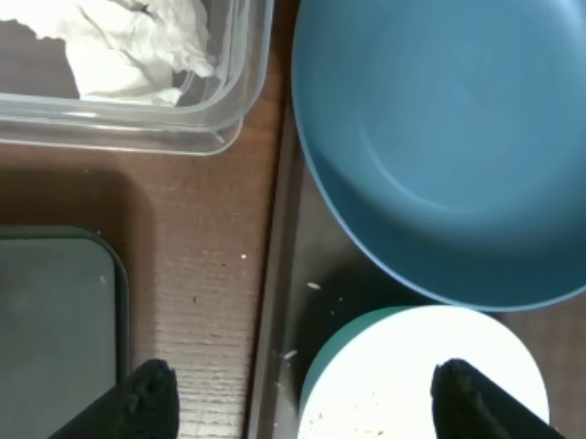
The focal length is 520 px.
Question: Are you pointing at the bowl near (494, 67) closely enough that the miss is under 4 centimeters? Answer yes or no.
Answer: No

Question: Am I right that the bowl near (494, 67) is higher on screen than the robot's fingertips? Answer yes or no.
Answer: Yes

